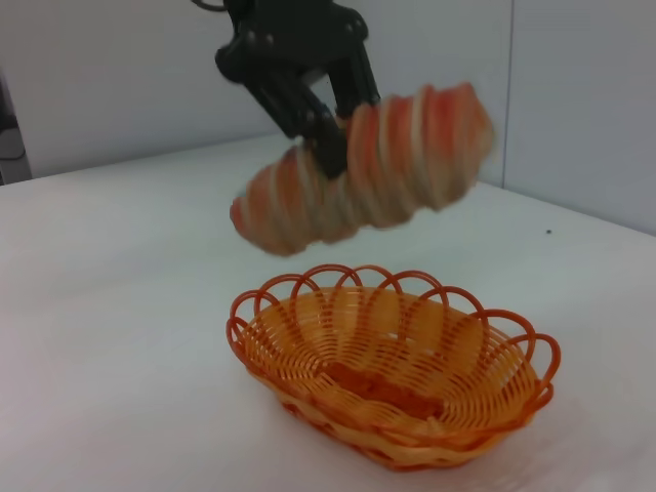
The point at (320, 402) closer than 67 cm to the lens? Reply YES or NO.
YES.
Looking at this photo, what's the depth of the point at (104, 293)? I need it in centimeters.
It's about 48.4 cm away.
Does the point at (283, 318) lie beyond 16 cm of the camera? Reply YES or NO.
YES.
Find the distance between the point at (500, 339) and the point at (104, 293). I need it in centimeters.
Approximately 31.6 cm.
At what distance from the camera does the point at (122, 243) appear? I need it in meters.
About 0.582 m.
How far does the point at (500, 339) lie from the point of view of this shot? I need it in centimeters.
That's 30.6 cm.
